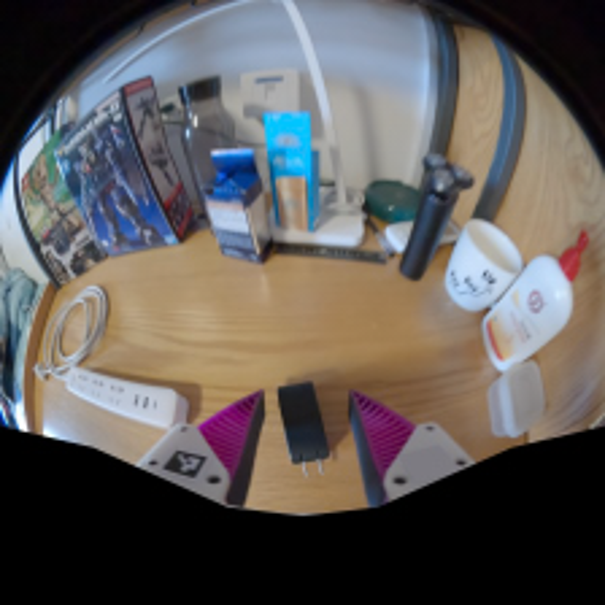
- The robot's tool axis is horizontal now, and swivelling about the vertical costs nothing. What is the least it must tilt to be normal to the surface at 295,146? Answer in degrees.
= 1
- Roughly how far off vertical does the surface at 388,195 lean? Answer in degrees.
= 86
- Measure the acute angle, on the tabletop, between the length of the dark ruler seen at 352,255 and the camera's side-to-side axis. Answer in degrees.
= 7
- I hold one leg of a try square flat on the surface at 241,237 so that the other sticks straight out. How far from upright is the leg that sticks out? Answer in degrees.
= 89
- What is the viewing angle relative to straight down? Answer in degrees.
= 35
